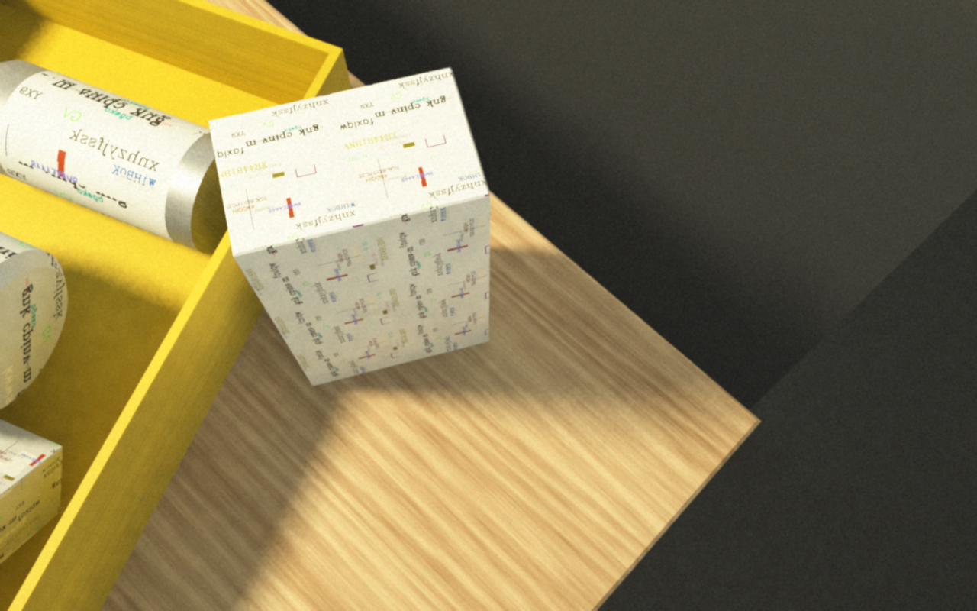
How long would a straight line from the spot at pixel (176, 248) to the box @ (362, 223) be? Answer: It comes to 8.5 inches.
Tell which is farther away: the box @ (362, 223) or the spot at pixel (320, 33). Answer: Looks like the spot at pixel (320, 33).
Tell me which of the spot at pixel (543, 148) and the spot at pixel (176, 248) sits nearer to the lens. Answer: The spot at pixel (176, 248) is closer.
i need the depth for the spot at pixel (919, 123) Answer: It's 23.6 inches away.
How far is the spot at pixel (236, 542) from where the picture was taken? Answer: About 17.7 inches from the camera.
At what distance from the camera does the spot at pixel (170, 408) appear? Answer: 17.0 inches, roughly.
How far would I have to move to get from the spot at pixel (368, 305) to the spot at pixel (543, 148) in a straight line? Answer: Looks like 26.1 inches.
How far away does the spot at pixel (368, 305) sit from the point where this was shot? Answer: Roughly 15.8 inches.
